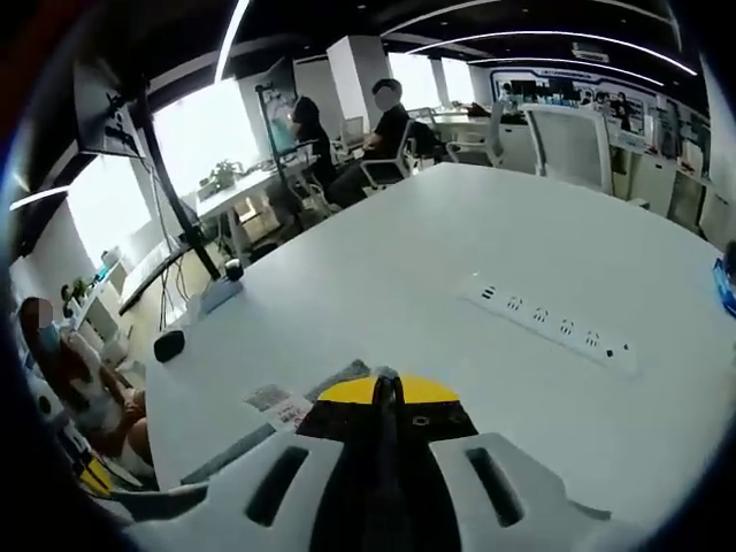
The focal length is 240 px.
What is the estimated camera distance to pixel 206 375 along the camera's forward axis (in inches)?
11.52

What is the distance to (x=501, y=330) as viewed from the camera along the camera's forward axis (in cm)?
26.8

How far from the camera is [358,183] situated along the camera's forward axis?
1887 mm

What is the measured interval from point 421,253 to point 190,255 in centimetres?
399.2

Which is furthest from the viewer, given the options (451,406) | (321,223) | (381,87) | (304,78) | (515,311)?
(304,78)

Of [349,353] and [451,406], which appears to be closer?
[451,406]

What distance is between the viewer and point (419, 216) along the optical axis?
555 mm

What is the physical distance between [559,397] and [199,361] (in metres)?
0.53

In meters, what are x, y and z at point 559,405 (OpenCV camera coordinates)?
(0.184, 0.142, 0.170)

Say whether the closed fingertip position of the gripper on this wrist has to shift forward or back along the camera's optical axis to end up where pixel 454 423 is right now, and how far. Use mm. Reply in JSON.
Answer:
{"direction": "back", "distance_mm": 57}

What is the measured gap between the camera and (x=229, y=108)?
9.526ft

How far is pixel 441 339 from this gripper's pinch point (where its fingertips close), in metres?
0.17

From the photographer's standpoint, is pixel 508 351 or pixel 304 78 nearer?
pixel 508 351

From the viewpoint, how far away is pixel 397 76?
3882mm

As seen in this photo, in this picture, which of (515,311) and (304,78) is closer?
(515,311)

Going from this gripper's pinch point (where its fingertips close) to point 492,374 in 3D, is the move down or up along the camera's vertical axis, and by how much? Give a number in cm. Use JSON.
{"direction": "down", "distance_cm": 6.1}

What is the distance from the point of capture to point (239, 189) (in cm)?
183.5

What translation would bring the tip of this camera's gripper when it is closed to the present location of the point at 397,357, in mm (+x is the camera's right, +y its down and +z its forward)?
(8, 51, 149)

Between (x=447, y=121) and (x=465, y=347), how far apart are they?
116.97 inches

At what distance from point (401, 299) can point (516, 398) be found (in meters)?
0.21

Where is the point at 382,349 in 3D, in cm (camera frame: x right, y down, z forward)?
(0.2, 10.1, 29.1)

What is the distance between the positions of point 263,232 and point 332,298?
2.85m

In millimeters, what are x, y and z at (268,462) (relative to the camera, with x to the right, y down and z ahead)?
(-30, 52, 44)

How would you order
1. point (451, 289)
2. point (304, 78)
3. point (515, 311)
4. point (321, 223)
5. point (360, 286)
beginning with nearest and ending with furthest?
point (515, 311) → point (451, 289) → point (360, 286) → point (321, 223) → point (304, 78)

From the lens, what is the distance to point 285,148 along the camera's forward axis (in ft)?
4.81

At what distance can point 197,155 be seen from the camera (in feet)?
9.21

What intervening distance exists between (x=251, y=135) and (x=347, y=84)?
74.48 inches
